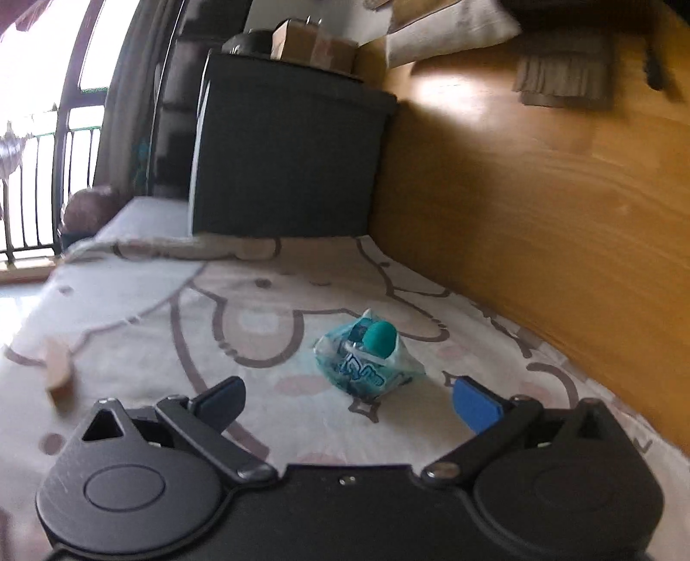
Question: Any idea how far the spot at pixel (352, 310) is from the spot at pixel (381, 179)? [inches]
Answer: 13.7 inches

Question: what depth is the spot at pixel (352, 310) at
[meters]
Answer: 0.410 meters

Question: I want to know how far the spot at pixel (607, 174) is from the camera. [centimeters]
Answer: 26.0 centimeters

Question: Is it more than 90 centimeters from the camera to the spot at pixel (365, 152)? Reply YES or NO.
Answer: NO

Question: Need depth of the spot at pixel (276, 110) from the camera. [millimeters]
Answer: 473 millimeters

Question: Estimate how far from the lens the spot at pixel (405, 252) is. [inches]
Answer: 22.9 inches

